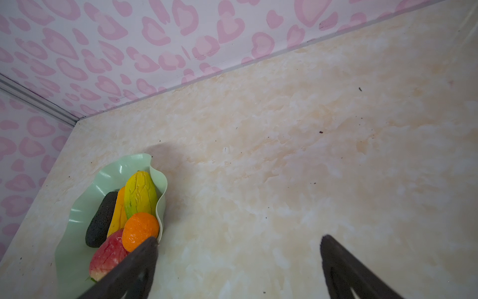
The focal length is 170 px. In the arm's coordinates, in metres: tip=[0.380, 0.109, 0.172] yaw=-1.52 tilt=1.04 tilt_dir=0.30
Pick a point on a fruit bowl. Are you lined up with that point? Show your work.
Fruit bowl: pixel (73, 254)
Spot straight below the gripper: (281, 248)
Gap right in the image ≈ -0.351 m
Gap up in the image ≈ -0.006 m
Image right, in the arm's axes = (cos(yaw), sin(yaw)) = (cos(-1.52), sin(-1.52)) = (0.051, -0.999)
Image up, in the arm's axes = (-sin(yaw), cos(yaw)) = (0.999, 0.051)
Move = gap right × image right + gap up × image up = -0.351 × (0.051, -0.999) + (-0.006) × (0.999, 0.051) = (-0.024, 0.350) m
Goal = tip + move = (0.380, 0.109) + (-0.024, 0.350) = (0.356, 0.459) m
Distance to move = √((-0.024)² + 0.350²) = 0.351 m
Lined up (within 0.02 m)? 0.351 ≥ 0.02, so no
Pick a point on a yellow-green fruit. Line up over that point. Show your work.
Yellow-green fruit: pixel (140, 191)
Spot straight below the gripper: (281, 248)
Gap right in the image ≈ -0.216 m
Gap up in the image ≈ 0.081 m
Image right, in the arm's axes = (cos(yaw), sin(yaw)) = (cos(-1.52), sin(-1.52)) = (0.051, -0.999)
Image up, in the arm's axes = (-sin(yaw), cos(yaw)) = (0.999, 0.051)
Move = gap right × image right + gap up × image up = -0.216 × (0.051, -0.999) + 0.081 × (0.999, 0.051) = (0.070, 0.220) m
Goal = tip + move = (0.380, 0.109) + (0.070, 0.220) = (0.450, 0.329) m
Distance to move = √(0.070² + 0.220²) = 0.231 m
Lined up before moving (within 0.02 m)? 0.231 ≥ 0.02, so no
